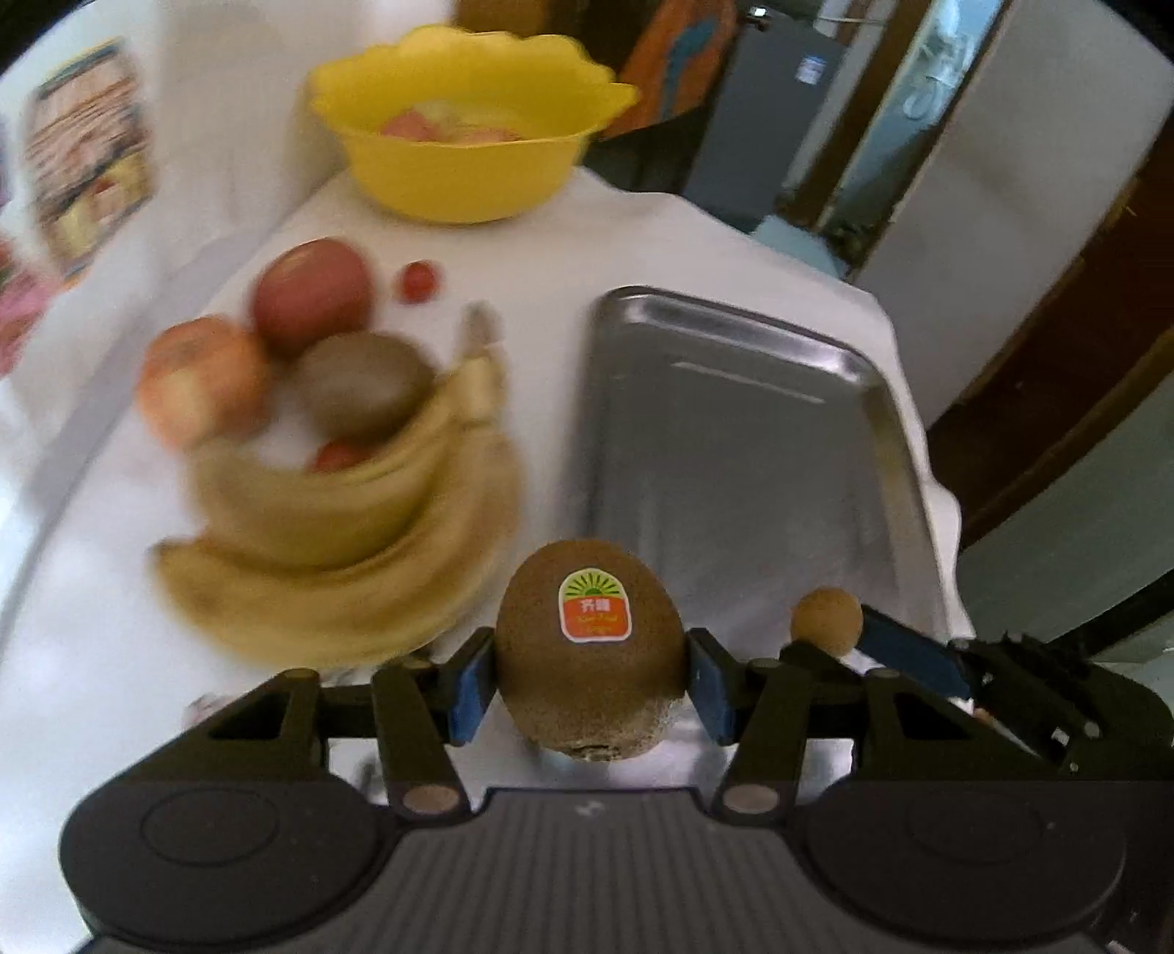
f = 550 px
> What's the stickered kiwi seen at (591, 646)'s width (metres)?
0.047 m
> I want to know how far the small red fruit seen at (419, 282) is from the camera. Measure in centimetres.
27.7 cm
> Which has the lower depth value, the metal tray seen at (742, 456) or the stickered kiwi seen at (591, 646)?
the stickered kiwi
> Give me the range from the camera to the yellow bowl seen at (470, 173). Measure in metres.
0.270 m
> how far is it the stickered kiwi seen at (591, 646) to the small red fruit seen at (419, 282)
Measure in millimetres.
241 mm
